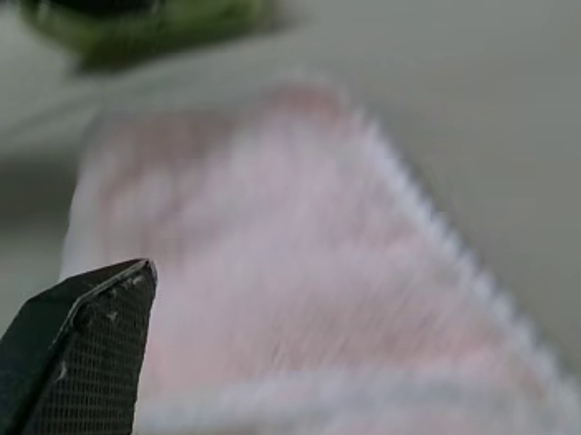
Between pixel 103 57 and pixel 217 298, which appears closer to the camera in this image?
pixel 217 298

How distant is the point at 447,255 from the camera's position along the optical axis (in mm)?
204

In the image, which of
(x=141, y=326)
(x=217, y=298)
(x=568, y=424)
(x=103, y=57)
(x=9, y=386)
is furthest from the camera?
(x=103, y=57)

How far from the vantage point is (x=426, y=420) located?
0.151 metres

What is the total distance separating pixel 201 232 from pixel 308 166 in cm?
5.3

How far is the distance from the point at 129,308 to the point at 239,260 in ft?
0.426

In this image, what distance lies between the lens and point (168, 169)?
0.276 metres

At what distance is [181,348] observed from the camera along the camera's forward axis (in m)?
0.193

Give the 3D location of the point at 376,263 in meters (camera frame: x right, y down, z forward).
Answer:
(0.027, 0.014, 0.203)

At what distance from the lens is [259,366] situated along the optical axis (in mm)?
178

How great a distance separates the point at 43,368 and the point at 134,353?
0.090ft

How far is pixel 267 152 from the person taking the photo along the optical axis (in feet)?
0.904

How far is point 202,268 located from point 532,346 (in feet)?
0.357

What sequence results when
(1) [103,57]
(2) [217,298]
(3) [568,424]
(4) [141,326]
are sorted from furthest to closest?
1. (1) [103,57]
2. (2) [217,298]
3. (3) [568,424]
4. (4) [141,326]

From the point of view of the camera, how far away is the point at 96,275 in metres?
0.092

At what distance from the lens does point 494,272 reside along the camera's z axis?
20.2 cm

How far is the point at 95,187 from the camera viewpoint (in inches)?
10.73

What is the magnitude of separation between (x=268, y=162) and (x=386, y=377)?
0.418ft

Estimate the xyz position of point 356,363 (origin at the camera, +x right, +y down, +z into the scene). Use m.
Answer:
(0.018, 0.038, 0.171)

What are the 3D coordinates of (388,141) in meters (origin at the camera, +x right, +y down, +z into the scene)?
(0.042, -0.033, 0.282)

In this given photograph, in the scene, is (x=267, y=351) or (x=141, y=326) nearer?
(x=141, y=326)

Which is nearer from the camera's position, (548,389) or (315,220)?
(548,389)
